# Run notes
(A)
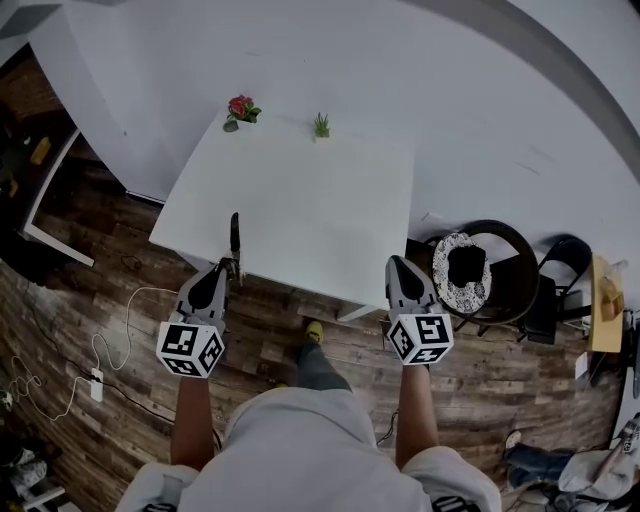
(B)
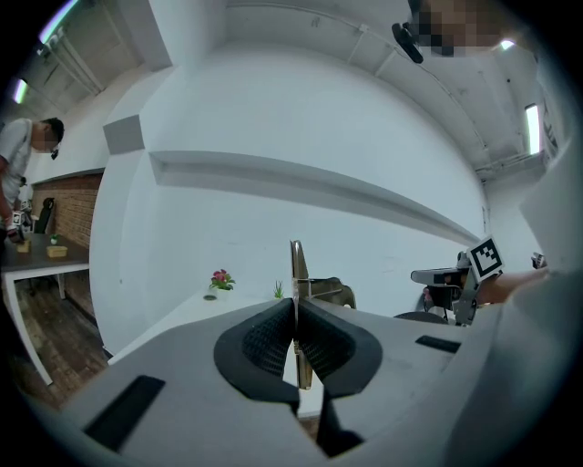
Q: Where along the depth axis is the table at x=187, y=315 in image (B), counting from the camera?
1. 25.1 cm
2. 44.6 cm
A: 2.
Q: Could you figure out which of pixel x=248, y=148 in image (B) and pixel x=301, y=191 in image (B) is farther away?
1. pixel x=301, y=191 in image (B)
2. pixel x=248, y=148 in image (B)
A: 1.
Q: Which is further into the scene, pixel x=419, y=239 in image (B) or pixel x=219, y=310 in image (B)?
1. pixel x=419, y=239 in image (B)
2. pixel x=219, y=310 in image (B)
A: 1.
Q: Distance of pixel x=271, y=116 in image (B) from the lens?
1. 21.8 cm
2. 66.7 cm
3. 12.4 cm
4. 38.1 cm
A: 2.
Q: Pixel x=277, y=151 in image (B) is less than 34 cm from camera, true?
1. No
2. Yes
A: 1.
